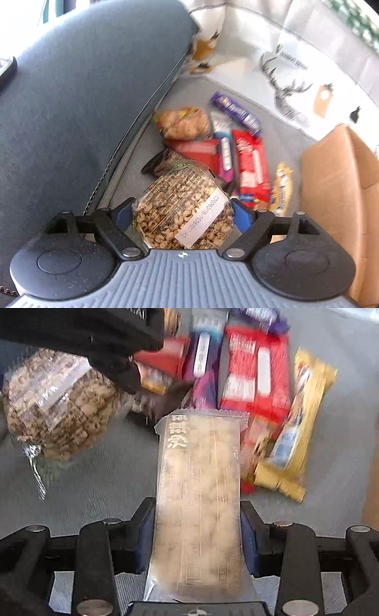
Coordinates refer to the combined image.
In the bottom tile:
Prompt: Can you tell me which is farther away, the spot at [160, 550] or the yellow bar seen at [299, 421]?
[a] the spot at [160, 550] [b] the yellow bar seen at [299, 421]
Response: [b] the yellow bar seen at [299, 421]

Prompt: Camera distance of the spot at [191, 373]?
[a] 30 centimetres [b] 49 centimetres
Response: [a] 30 centimetres

Prompt: For the spot at [24, 473] and the spot at [233, 372], which is farther from the camera?
[a] the spot at [233, 372] [b] the spot at [24, 473]
Response: [a] the spot at [233, 372]

Prompt: distance from camera to the spot at [106, 529]?
[a] 4 centimetres [b] 9 centimetres
Response: [b] 9 centimetres

Prompt: What is the distance between the yellow bar seen at [299, 421] and the spot at [233, 372], measured point to point?
[a] 2 centimetres [b] 16 centimetres [c] 5 centimetres [d] 9 centimetres
Response: [d] 9 centimetres

